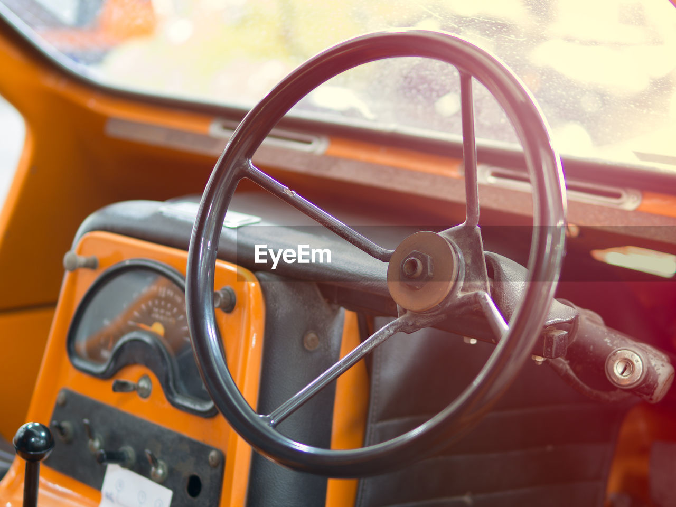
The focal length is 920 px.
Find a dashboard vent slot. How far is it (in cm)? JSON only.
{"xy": [572, 188], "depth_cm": 104.4}
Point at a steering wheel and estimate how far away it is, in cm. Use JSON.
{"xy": [412, 263], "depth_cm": 74.8}
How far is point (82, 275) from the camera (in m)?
1.11
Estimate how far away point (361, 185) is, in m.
1.20
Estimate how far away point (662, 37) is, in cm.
95.1
